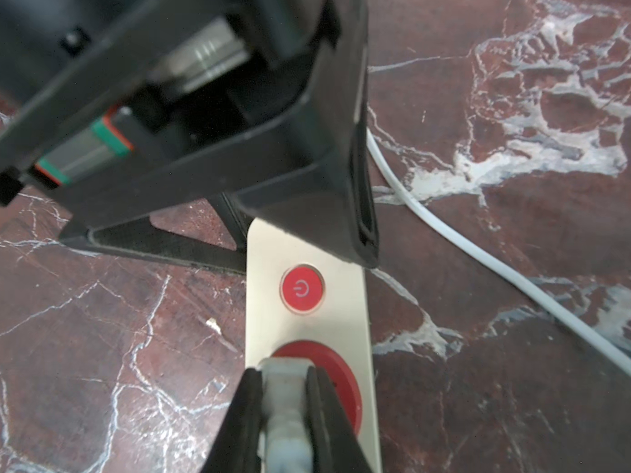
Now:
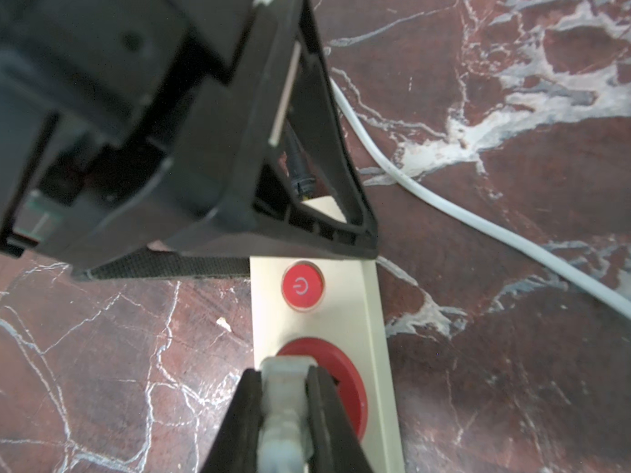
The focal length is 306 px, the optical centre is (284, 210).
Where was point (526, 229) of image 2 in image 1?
[520, 262]
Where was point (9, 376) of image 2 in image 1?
out of view
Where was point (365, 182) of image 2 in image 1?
[375, 199]
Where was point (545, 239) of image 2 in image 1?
[536, 273]
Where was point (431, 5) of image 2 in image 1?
[446, 52]
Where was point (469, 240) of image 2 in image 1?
[468, 266]
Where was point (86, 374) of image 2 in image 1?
[41, 368]
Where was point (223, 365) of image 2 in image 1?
[207, 370]
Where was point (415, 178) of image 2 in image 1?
[422, 202]
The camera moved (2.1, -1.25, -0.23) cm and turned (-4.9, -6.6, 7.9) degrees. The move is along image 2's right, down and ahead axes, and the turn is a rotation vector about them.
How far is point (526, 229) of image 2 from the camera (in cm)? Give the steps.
Same point in image 1: (520, 262)
Lens distortion: small
With the camera's turn undone = (520, 262) rotated by (4.9, 6.6, -7.9) degrees = (584, 201)
Shift in x = 584 - 526 = 58 px
Pixels from centre = 584 - 284 = 300 px
Depth = (focal length · move right - pixels from centre · move ahead) / shift = (306 · 2.1 - 300 · (-0.23)) / 58 = (642.6 - (-69)) / 58 = 711.6 / 58 = 12.3 cm
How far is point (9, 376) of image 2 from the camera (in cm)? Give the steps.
Same point in image 1: out of view, so can't triangulate
Depth by eye ≈ 19.8 cm
